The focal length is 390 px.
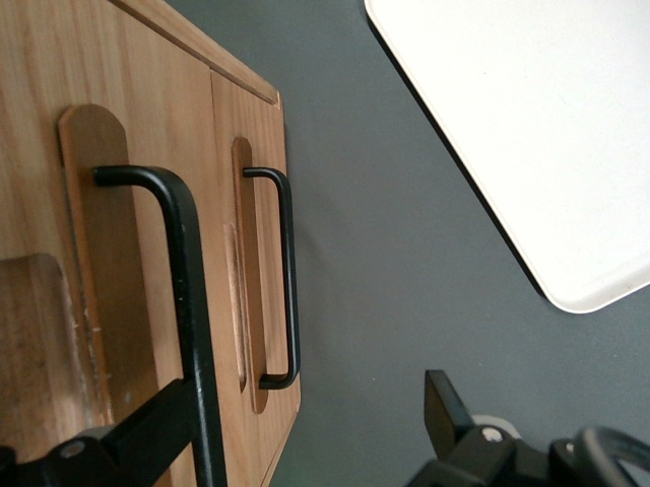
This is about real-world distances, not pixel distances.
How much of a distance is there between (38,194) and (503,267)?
0.38m

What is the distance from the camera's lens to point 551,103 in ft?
1.16

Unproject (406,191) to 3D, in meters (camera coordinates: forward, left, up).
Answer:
(0.390, -0.077, 0.052)

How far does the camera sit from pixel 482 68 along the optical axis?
0.36 meters

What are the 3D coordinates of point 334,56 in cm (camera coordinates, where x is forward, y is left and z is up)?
(37.7, -0.5, 18.2)

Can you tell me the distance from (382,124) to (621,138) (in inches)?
8.50

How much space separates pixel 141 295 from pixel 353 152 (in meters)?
0.28

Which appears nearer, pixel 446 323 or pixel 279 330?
pixel 279 330

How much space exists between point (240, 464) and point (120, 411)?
144 mm

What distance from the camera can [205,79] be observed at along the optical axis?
8.97 inches

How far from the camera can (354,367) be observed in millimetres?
433

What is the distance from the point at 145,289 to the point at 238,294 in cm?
10.3

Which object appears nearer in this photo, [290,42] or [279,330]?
[279,330]

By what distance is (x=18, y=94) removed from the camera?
0.371ft

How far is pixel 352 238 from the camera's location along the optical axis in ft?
1.34

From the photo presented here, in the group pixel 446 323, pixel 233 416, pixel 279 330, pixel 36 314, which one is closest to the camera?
pixel 36 314

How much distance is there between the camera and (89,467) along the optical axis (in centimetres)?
8.9

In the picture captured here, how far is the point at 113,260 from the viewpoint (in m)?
0.14

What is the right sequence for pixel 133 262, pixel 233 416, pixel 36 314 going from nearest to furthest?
pixel 36 314
pixel 133 262
pixel 233 416

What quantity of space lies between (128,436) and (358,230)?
31.8cm

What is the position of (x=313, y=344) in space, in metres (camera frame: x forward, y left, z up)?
(0.436, 0.018, -0.112)

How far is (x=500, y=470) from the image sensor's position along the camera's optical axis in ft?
0.27
